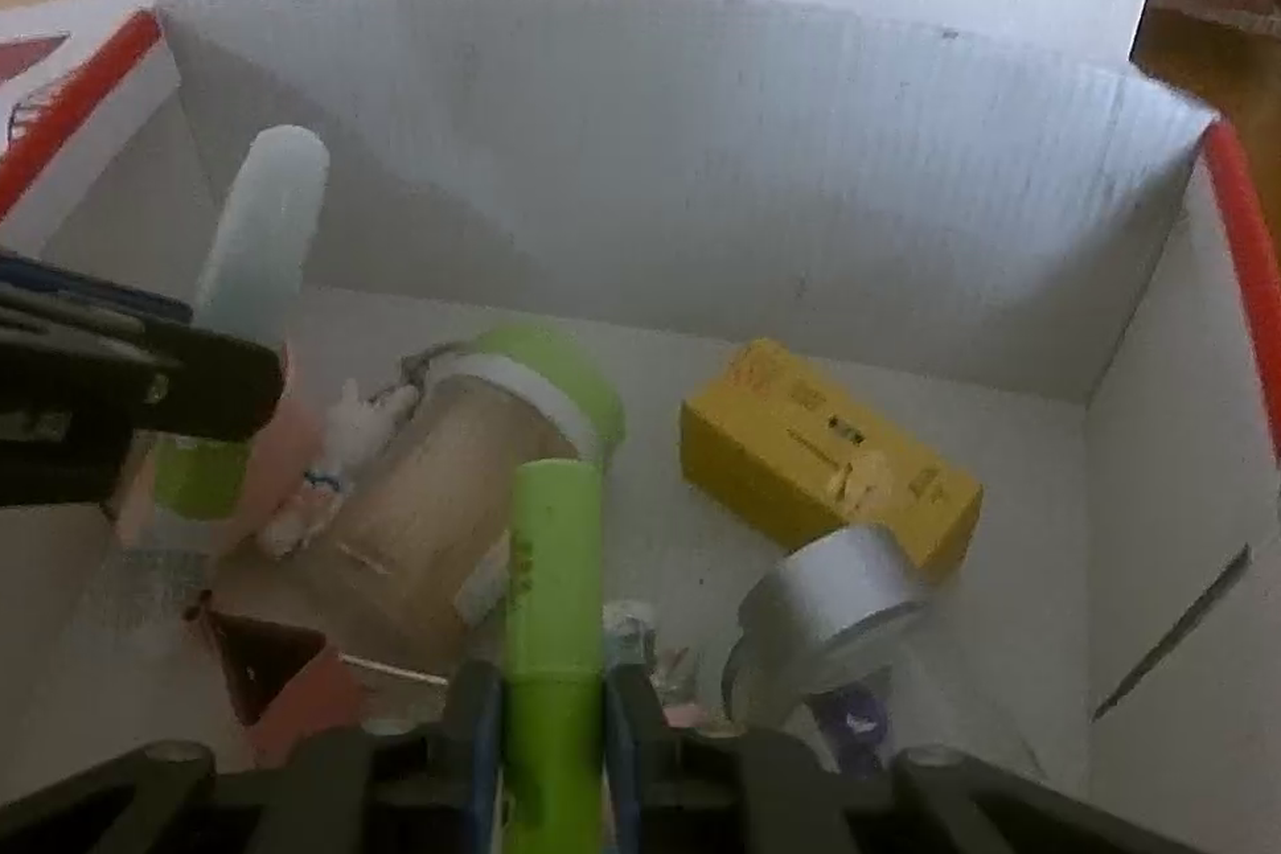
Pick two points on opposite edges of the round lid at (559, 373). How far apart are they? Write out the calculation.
True span ≈ 3.8 cm
Opposite edges: (496, 327), (624, 421)
Span in the image = sqrt((624 - 496)^2 + (421 - 327)^2) = 159 px
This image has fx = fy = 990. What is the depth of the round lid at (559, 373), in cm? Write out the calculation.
Depth = focal length * true span / span in the image = 990 * 3.8 / 159 = 23.7 cm
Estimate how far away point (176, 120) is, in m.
0.26
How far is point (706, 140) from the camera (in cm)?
23.7
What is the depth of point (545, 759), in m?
0.13
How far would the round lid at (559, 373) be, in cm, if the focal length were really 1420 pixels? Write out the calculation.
Depth = focal length * true span / span in the image = 1420 * 3.8 / 159 = 33.9 cm
